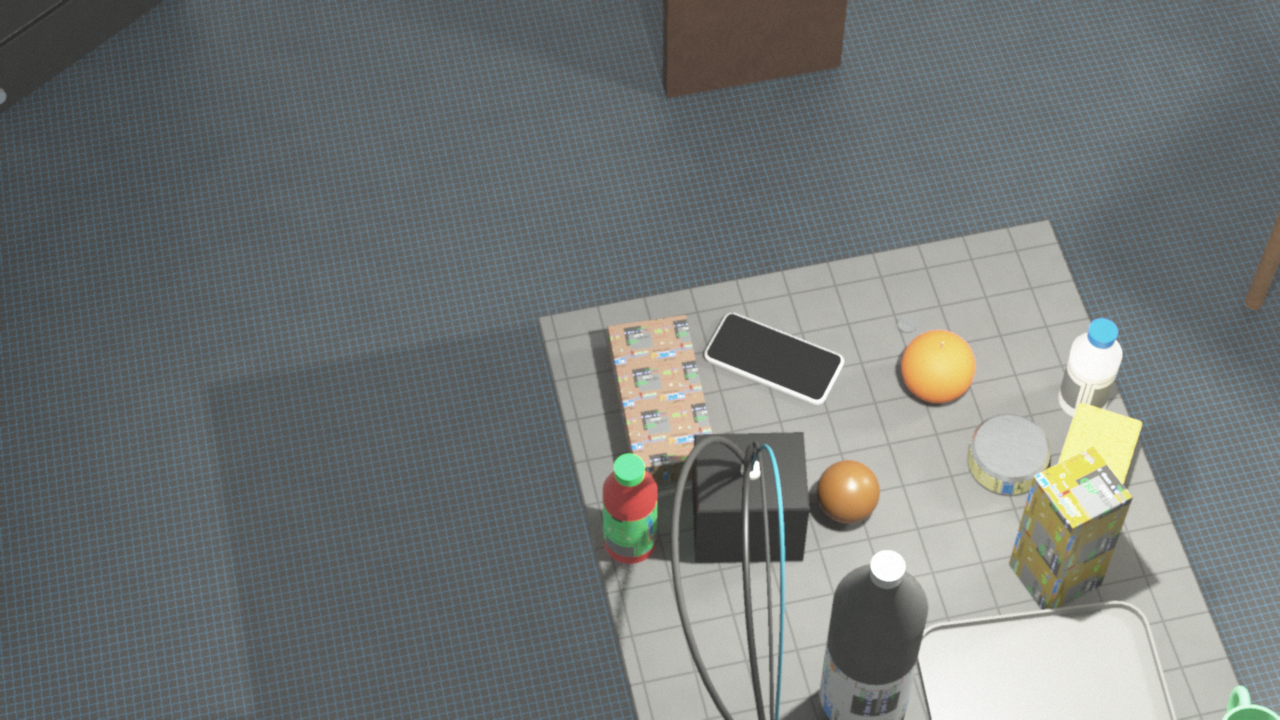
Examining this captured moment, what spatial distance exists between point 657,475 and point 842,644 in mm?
386

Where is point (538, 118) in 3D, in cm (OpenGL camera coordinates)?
(-17.0, 40.4, -378.3)

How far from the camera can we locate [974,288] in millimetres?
2561

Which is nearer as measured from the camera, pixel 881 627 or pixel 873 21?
pixel 881 627

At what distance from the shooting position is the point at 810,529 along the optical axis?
2.392 metres

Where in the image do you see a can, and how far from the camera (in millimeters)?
[1008, 453], 2402 millimeters

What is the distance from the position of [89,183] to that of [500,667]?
112.1 cm

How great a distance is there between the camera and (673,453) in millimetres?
2398

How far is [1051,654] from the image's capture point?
2.308 metres

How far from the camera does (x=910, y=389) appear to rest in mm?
2456

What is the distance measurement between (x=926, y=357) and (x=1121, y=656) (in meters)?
0.376

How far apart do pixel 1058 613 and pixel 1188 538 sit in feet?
3.547

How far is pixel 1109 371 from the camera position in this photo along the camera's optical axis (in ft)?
7.837

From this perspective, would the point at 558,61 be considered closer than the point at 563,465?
No

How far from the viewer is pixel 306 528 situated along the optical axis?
3358mm

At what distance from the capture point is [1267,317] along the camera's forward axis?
355.8 centimetres

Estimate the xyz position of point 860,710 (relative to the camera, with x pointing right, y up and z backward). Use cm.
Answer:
(21.2, -33.7, -217.5)

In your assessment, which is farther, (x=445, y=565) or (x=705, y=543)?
(x=445, y=565)
